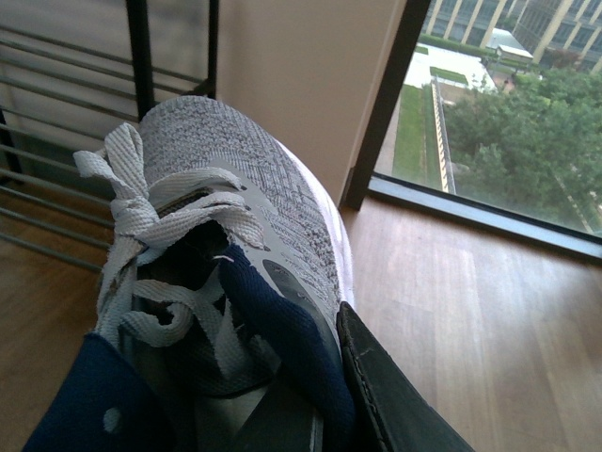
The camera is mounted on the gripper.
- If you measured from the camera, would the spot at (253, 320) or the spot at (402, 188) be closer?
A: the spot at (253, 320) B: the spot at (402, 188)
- A
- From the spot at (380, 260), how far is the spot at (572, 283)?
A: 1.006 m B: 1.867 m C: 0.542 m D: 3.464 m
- C
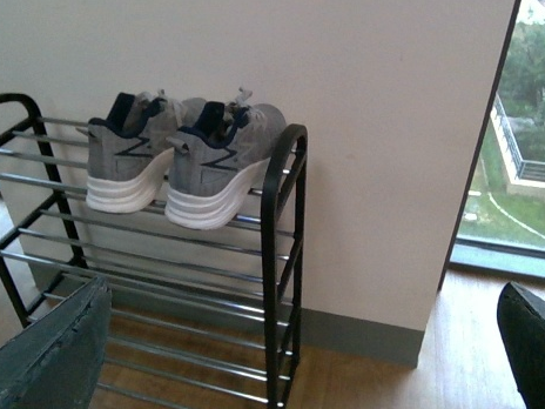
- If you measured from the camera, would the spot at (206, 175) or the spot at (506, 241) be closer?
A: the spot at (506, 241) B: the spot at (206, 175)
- B
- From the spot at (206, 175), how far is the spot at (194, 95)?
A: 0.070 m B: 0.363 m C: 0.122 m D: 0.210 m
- D
